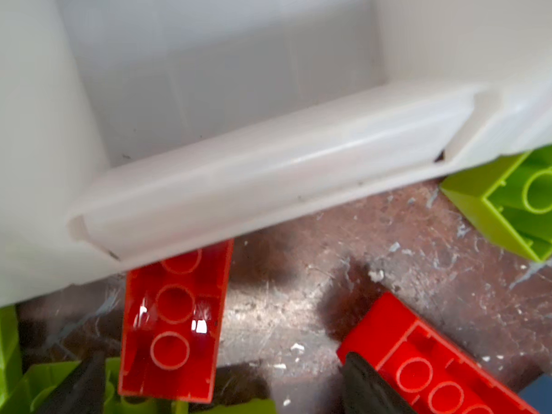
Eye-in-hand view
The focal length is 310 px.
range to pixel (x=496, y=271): 14 centimeters
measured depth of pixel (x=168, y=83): 10 centimeters
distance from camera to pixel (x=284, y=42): 10 centimeters
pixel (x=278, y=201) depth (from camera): 8 centimeters
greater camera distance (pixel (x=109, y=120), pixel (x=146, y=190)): pixel (x=109, y=120)
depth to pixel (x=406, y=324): 11 centimeters
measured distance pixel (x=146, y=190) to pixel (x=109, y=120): 5 centimeters
